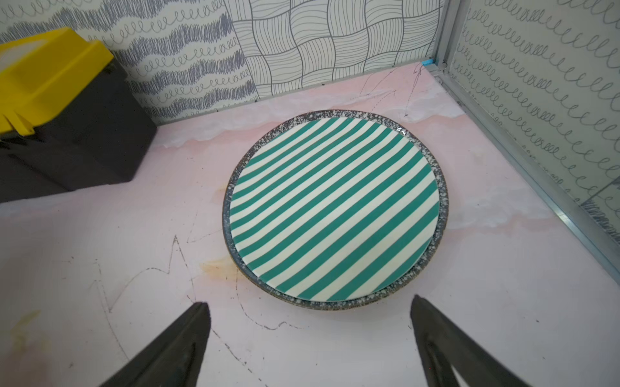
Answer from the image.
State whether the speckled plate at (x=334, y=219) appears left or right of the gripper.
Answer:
Pretty sure it's right.
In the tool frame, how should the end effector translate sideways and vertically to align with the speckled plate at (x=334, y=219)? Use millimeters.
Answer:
It's 30 mm right and 55 mm down in the gripper's frame.
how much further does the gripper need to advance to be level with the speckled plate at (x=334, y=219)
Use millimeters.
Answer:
About 150 mm along the axis.
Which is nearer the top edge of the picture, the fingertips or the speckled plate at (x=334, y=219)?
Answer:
The speckled plate at (x=334, y=219) is nearer the top of the picture than the fingertips.
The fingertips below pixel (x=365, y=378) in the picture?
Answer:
No.
